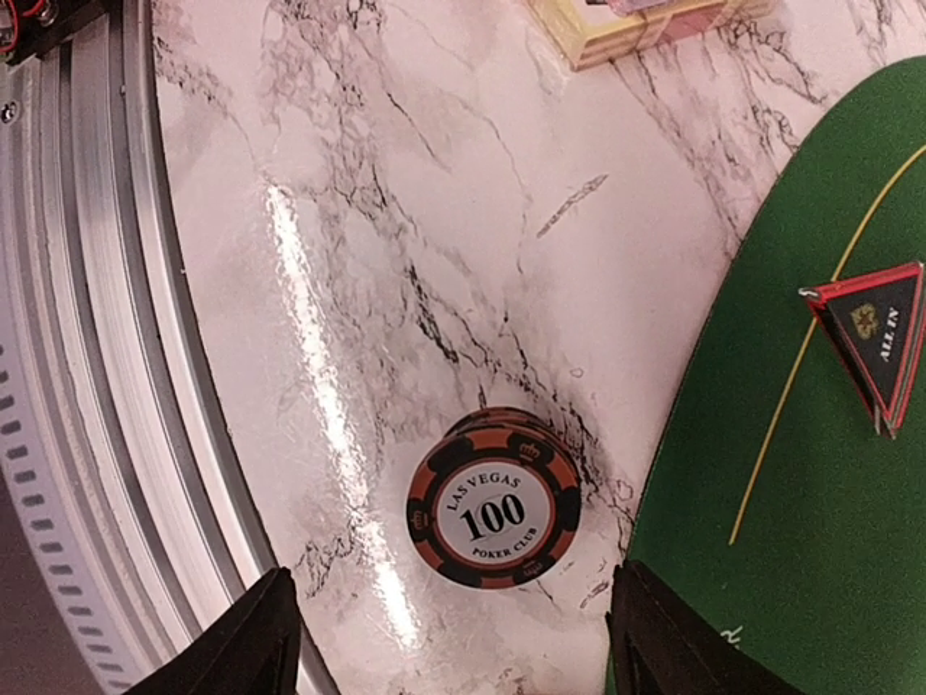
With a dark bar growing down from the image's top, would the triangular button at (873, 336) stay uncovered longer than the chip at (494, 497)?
no
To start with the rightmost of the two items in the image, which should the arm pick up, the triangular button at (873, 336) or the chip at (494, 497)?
the triangular button
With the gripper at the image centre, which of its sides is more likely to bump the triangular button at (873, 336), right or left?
right
